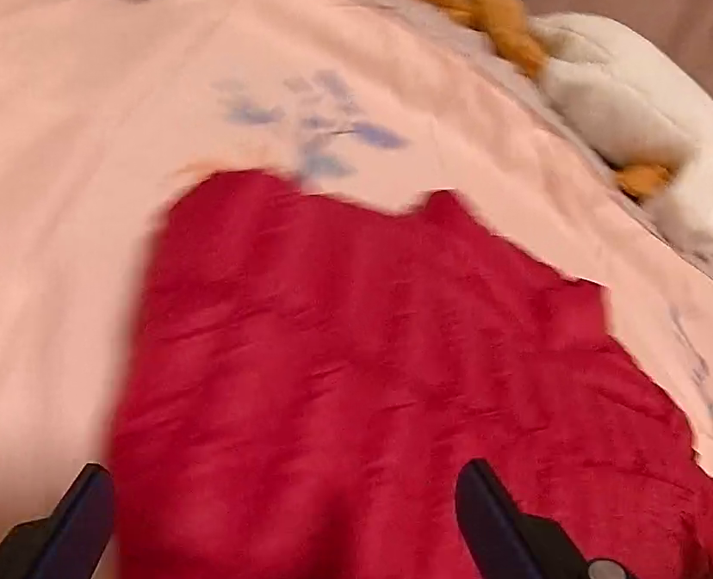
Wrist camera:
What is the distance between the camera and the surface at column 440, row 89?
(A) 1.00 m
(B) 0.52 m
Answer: (B)
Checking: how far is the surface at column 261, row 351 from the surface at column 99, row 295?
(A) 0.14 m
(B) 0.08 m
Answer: (B)
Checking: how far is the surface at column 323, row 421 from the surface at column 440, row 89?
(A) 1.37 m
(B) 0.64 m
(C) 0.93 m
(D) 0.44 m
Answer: (D)
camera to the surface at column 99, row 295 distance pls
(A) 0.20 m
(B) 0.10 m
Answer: (A)
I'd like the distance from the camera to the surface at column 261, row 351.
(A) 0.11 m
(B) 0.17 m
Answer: (B)
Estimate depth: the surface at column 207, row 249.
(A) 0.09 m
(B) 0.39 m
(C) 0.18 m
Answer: (C)
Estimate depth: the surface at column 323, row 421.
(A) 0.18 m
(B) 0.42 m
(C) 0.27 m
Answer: (A)
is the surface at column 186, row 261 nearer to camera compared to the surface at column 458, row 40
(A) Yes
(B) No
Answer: (A)
